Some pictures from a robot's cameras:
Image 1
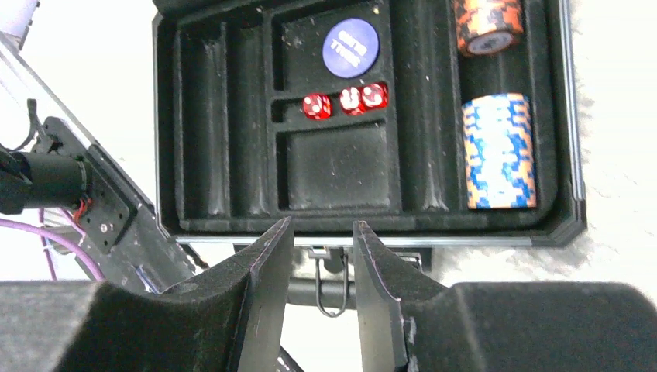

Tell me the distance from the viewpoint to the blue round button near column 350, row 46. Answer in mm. 270
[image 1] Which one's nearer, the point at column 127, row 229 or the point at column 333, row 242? point at column 333, row 242
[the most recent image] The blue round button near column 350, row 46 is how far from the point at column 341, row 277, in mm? 185
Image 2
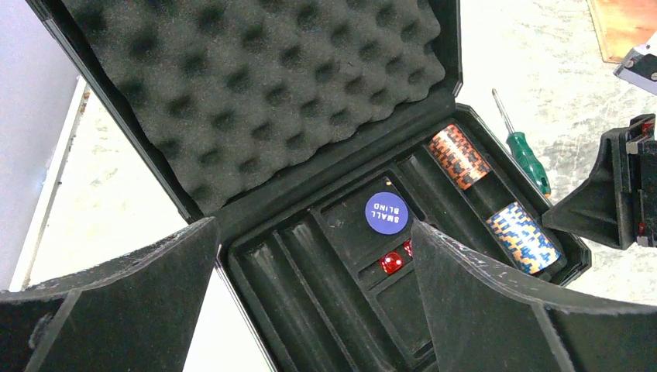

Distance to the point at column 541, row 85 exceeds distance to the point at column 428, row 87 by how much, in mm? 91
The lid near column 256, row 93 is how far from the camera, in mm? 286
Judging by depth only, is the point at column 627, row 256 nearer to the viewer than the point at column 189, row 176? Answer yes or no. No.
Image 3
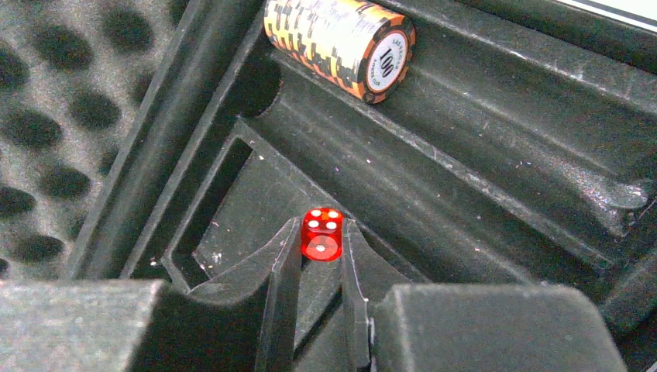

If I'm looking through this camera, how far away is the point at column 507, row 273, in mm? 135
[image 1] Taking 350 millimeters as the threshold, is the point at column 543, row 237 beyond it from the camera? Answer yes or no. No.
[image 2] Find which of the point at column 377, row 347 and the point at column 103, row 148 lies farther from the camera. point at column 103, row 148
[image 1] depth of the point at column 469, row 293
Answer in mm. 32
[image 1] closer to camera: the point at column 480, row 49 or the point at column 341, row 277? point at column 480, row 49
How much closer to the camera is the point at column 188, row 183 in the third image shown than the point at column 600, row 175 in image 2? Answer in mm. 76
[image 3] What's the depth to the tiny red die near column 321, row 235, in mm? 144
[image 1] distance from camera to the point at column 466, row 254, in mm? 249
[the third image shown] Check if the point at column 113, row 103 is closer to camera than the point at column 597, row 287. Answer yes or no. No.
